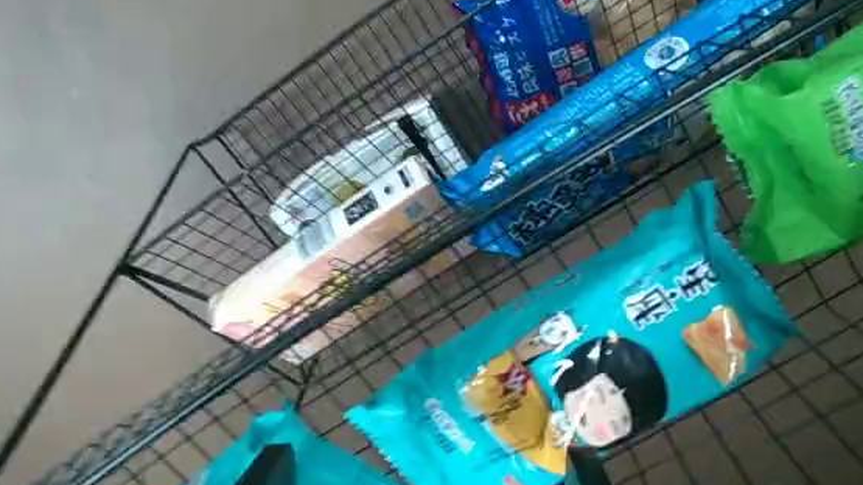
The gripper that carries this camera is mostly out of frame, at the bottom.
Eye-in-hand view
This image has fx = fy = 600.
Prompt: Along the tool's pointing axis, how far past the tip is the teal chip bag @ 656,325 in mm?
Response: 7 mm

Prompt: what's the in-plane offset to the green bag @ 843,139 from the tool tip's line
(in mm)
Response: 95 mm right / 82 mm up

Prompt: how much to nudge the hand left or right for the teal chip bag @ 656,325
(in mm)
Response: 58 mm right

